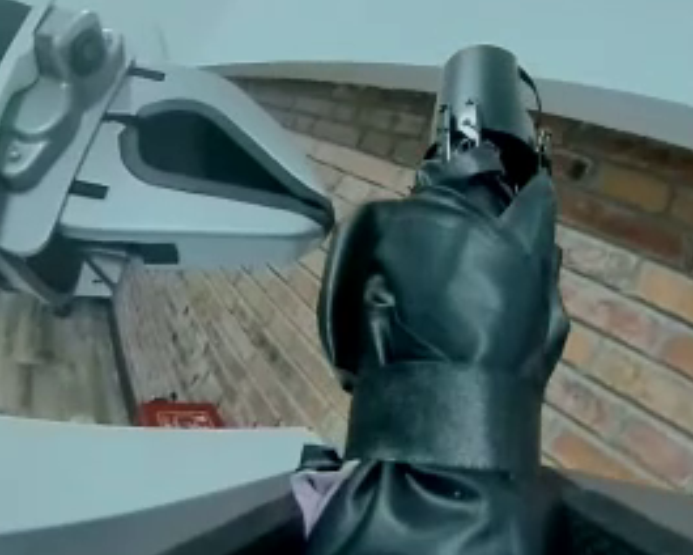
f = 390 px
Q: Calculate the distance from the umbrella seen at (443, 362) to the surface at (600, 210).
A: 500 mm
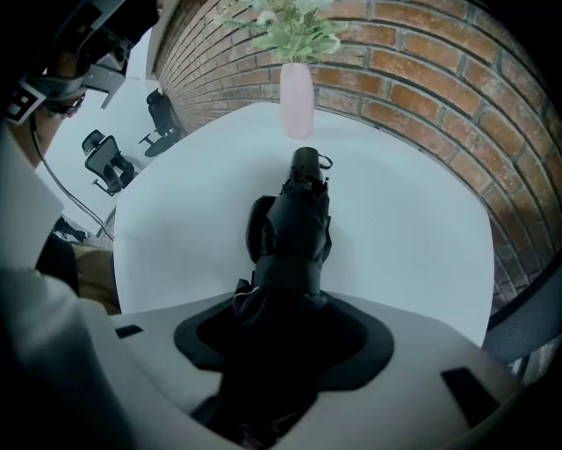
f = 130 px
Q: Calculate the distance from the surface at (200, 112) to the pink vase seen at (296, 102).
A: 1131 mm
